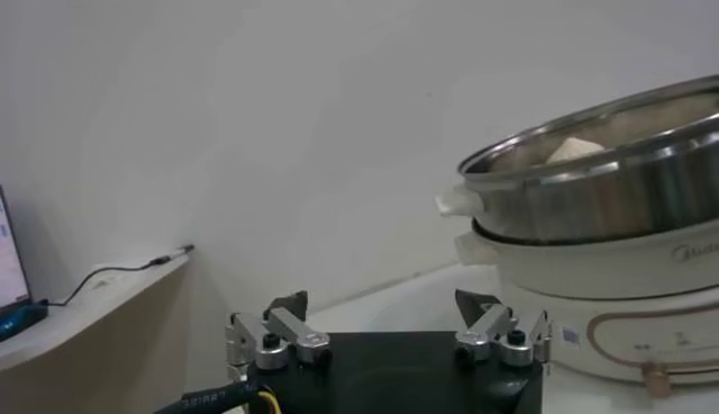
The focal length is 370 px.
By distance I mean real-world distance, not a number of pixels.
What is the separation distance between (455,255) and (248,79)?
523 mm

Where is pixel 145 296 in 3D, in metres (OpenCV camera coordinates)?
(-0.454, 0.176, 0.779)

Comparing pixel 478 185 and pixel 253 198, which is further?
pixel 253 198

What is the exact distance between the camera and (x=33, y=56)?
2.215ft

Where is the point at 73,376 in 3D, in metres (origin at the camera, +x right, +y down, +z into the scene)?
(-0.642, 0.365, 0.823)

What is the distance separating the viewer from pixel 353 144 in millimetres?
703

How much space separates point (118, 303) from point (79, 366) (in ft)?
1.374

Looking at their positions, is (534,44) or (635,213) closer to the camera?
(635,213)

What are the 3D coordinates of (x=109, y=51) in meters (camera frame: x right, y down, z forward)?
(-0.457, -0.295, 0.670)

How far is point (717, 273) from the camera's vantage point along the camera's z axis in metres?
0.274

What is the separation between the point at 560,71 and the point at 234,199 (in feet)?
2.150

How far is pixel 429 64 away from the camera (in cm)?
66.7

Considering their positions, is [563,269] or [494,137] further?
[494,137]

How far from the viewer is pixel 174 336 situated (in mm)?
802

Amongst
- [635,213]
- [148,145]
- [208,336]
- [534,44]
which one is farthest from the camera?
[208,336]

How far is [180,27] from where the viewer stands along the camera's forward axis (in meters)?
0.659

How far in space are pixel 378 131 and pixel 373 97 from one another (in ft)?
0.201

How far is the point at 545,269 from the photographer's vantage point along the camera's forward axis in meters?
0.330

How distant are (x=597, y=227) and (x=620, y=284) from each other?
2.00 inches

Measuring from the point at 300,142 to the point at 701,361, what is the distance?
2.020ft

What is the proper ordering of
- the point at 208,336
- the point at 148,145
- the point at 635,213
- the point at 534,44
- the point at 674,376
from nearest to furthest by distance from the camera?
the point at 635,213 < the point at 674,376 < the point at 534,44 < the point at 148,145 < the point at 208,336

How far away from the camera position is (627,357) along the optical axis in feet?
1.020

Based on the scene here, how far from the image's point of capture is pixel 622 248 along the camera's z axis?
0.286 metres
